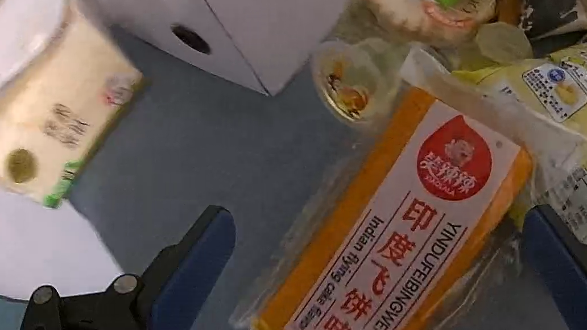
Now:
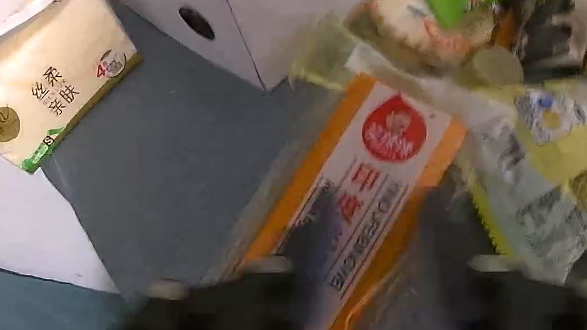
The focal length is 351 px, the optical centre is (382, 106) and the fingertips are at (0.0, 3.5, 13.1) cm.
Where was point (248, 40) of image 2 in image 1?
[243, 49]
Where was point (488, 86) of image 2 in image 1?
[494, 63]
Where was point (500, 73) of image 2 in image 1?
[506, 49]
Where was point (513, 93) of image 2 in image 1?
[521, 68]
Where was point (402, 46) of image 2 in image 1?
[402, 32]
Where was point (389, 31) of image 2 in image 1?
[387, 18]
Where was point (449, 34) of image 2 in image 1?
[450, 13]
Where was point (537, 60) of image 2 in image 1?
[546, 30]
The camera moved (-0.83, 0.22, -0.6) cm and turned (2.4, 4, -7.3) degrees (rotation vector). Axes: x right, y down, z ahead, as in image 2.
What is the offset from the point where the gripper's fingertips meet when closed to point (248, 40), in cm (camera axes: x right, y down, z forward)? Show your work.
Match in image 1: (243, 49)
Lens distortion: small
Corrected for the turn = (243, 49) rotated by (-2.4, -4, 7.3) degrees = (223, 43)
Parallax in x = 223 − 248 = -25 px
Pixels from centre = 223 − 382 = -159 px
Depth = (focal length × move right − pixels from centre × move ahead) ÷ parallax = (351 × (-0.83) − (-159) × (-0.6)) ÷ (-25) = (-291.33 − 95.4) ÷ (-25) = -386.73 ÷ (-25) = 15.5 cm
Right of the camera ≈ -6.3 cm
Down from the camera ≈ -3.1 cm
From the fingertips = (right, down, depth) − fingertips = (-6.3, -3.1, 15.5) − (0.0, 3.5, 13.1) = (-6.3, -6.6, 2.4) cm
Would closing now pinch that exact spot? no
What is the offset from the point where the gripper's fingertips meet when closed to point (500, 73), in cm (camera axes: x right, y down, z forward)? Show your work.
Match in image 1: (506, 49)
Lens distortion: too large to triangulate
Depth by eye ≈ 16.3 cm
Right of the camera ≈ 5.7 cm
Down from the camera ≈ -1.6 cm
From the fingertips = (right, down, depth) − fingertips = (5.7, -1.6, 16.3) − (0.0, 3.5, 13.1) = (5.7, -5.1, 3.2) cm
Would closing now pinch that exact spot? no
